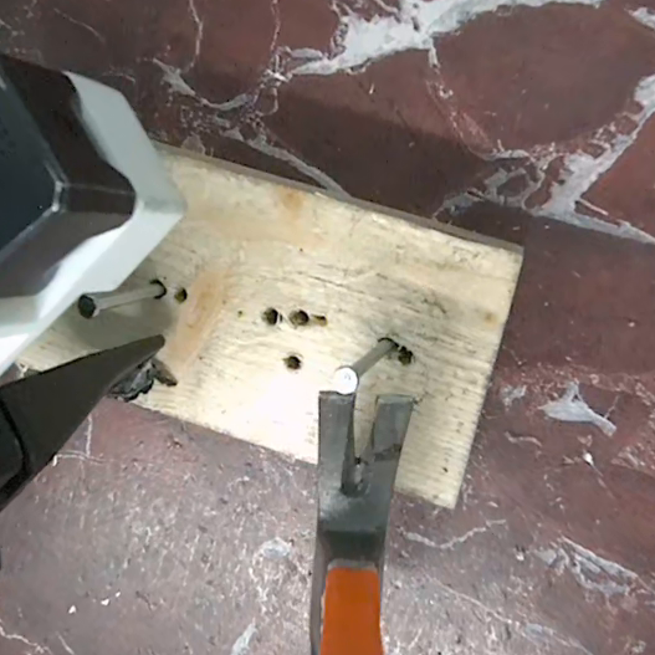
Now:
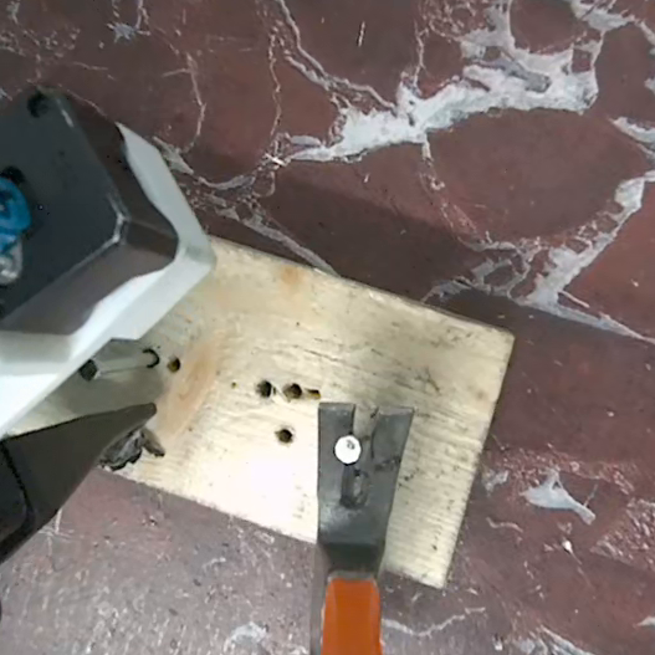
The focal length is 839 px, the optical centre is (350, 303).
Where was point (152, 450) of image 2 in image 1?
[163, 380]
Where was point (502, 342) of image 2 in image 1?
[511, 261]
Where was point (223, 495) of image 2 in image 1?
[236, 422]
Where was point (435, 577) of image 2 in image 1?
[448, 499]
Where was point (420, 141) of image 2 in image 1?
[426, 46]
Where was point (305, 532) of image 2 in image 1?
[318, 455]
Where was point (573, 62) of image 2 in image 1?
out of view
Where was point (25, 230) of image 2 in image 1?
out of view
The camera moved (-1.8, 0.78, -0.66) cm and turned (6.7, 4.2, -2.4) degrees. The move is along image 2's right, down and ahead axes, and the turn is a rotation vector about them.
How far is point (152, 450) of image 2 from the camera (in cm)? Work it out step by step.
Same point in image 1: (163, 380)
Lens distortion: small, but non-square pixels can throw off triangulation
Estimated depth ≈ 27.4 cm
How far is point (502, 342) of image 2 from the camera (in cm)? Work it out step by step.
Same point in image 1: (511, 261)
Lens distortion: small
Corrected for the turn = (511, 261) rotated by (-6.7, -4.2, 2.4) degrees = (448, 365)
Disparity in x = 448 - 502 = -54 px
Pixels from centre = 448 - 350 = 98 px
Depth = (focal length × move right - pixels from centre × move ahead) / disparity = (839 × (-1.8) - 98 × (-0.66)) / (-54) = (-1510.2 - (-64.68)) / (-54) = -1445.52 / (-54) = 26.8 cm
